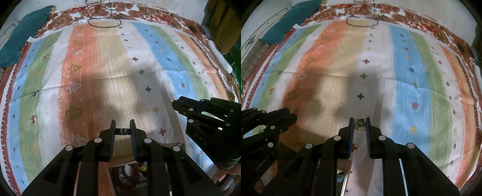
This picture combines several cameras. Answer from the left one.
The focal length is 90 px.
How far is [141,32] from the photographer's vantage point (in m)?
0.367

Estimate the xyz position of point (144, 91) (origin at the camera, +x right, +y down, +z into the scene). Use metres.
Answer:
(0.062, -0.016, 0.237)

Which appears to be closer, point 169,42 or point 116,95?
point 116,95

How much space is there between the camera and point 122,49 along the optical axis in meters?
0.296

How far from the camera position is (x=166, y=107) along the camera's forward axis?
22.4cm

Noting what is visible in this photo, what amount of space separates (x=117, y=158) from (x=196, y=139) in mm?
156

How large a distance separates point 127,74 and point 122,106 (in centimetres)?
9.3

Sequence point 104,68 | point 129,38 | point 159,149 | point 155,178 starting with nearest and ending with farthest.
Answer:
point 155,178
point 159,149
point 104,68
point 129,38

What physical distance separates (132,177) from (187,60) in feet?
1.575

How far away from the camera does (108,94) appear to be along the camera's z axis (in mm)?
225

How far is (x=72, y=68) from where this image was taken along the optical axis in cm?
24.2

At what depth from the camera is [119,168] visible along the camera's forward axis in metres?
0.154

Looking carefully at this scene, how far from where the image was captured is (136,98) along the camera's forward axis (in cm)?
22.8

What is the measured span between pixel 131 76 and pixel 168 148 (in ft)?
0.701

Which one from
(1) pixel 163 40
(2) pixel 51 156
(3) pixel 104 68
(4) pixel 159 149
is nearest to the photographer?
(4) pixel 159 149

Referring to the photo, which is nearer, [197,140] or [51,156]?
[197,140]

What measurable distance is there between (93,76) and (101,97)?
0.210 feet

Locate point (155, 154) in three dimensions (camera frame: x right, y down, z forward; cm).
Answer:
(2.5, 4.0, 5.6)

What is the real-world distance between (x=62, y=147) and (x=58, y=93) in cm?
13.3

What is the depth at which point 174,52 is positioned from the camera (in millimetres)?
336

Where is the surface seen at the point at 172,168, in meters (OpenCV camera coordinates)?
(0.037, 0.050, 0.046)

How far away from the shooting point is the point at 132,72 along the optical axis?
0.258 meters

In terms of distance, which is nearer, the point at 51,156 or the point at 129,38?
the point at 51,156
